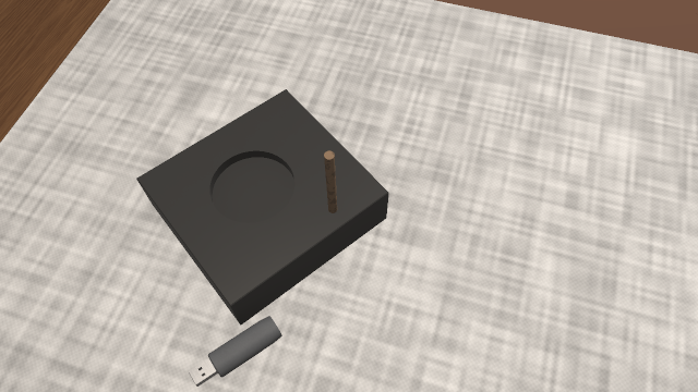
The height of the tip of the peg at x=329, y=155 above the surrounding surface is 5.2 cm.
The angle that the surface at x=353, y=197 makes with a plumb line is 90 degrees.
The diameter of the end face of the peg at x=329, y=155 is 0.5 cm.
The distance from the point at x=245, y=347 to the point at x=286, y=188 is 9.0 cm.
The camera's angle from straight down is 31 degrees.
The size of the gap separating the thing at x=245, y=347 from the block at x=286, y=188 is 0.6 cm.
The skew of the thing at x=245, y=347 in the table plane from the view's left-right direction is 35 degrees.
